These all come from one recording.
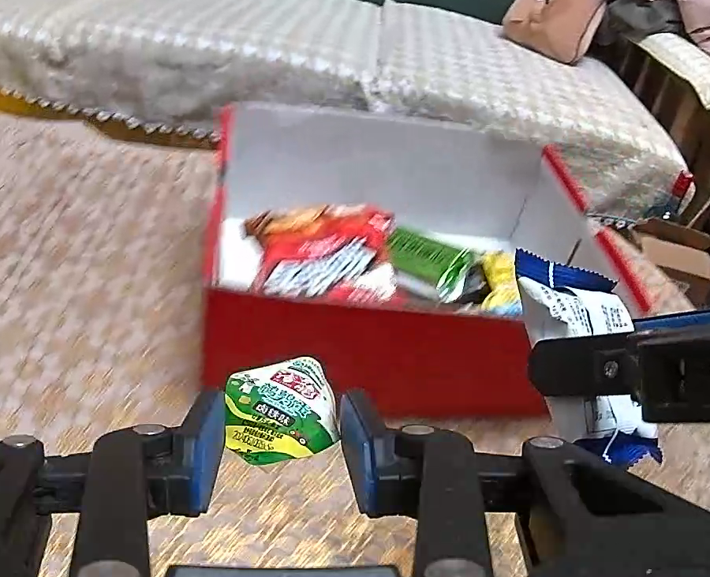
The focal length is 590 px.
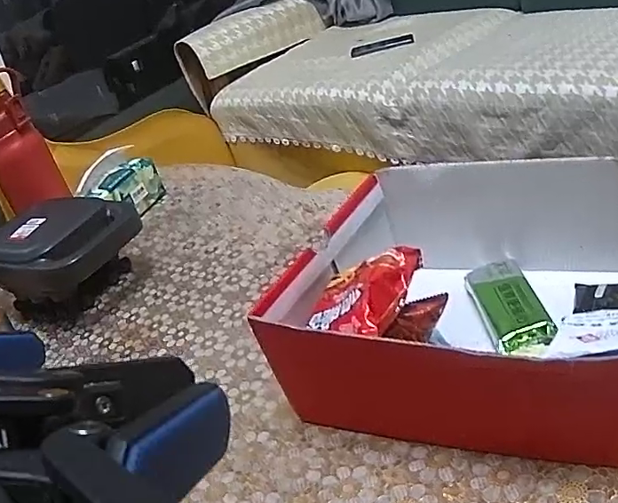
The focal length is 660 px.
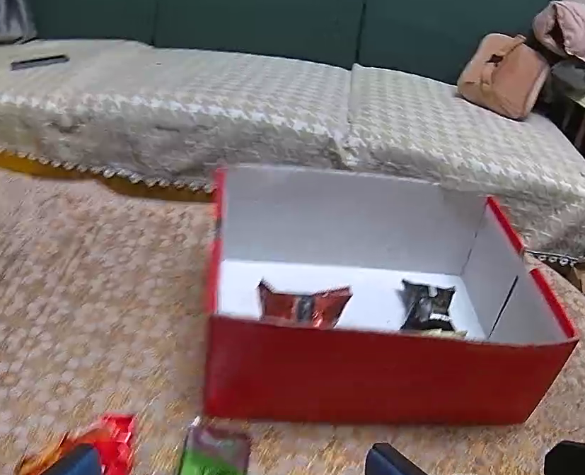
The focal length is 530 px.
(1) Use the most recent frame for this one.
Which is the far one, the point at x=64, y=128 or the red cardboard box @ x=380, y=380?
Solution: The point at x=64, y=128
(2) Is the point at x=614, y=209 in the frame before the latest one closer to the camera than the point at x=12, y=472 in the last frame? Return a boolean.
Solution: False
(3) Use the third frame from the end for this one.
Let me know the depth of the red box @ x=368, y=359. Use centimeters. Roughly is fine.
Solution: Around 33 cm
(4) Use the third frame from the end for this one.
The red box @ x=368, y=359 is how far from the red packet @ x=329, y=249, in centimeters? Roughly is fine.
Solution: Around 7 cm
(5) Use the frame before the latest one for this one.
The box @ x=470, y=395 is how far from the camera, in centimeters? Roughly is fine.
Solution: Around 38 cm
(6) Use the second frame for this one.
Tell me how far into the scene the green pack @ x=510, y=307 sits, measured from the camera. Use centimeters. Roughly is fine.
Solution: Around 50 cm
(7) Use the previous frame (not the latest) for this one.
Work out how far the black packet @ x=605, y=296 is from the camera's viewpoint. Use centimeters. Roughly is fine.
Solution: Around 45 cm
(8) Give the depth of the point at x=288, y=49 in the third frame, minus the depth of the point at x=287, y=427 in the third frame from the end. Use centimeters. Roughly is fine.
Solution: 140 cm
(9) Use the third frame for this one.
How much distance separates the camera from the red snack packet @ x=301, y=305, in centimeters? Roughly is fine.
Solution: Around 40 cm
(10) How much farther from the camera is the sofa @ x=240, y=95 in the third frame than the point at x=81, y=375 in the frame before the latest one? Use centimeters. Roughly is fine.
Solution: 96 cm
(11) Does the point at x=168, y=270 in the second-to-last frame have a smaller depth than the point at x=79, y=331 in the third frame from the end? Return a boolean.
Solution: False
